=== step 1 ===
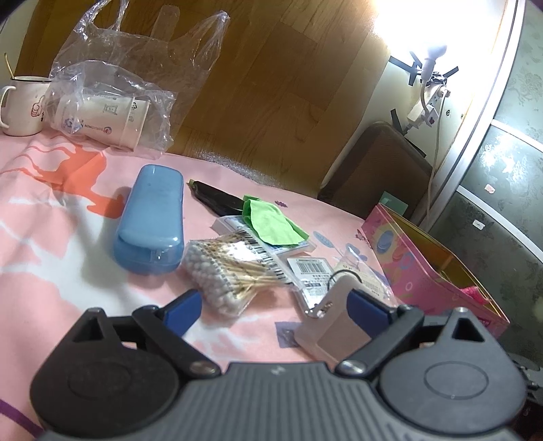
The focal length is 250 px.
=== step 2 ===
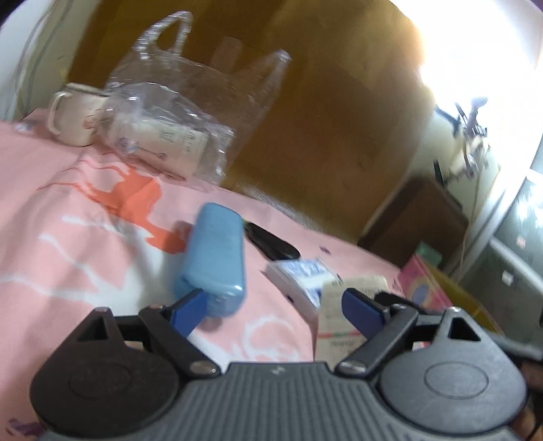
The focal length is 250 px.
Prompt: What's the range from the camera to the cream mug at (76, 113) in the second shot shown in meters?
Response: 0.248 metres

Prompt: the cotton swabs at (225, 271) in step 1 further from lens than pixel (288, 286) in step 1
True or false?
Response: false

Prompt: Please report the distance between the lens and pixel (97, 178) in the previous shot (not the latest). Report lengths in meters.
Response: 0.228 metres

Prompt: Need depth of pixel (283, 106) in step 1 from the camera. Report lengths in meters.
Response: 0.462 metres

